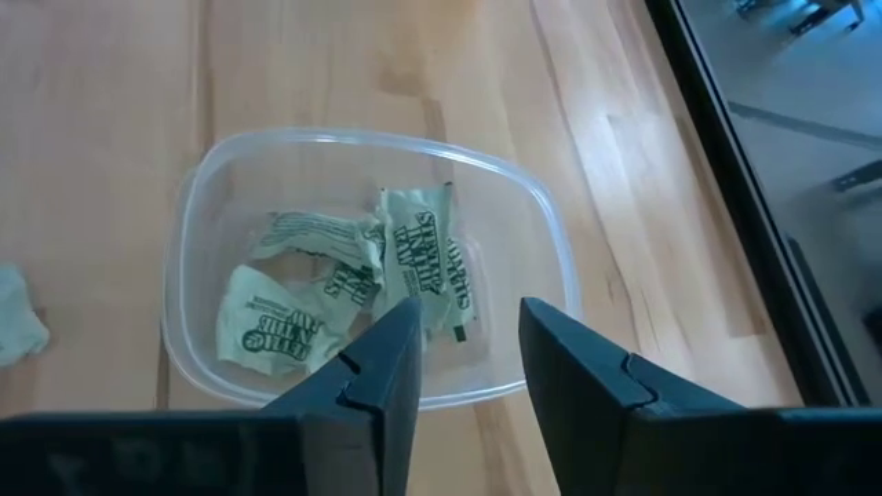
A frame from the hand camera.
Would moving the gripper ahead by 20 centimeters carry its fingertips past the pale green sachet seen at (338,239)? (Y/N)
Y
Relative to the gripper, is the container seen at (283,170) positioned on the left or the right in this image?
left
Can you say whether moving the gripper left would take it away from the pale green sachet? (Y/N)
N
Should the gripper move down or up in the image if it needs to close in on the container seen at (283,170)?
up
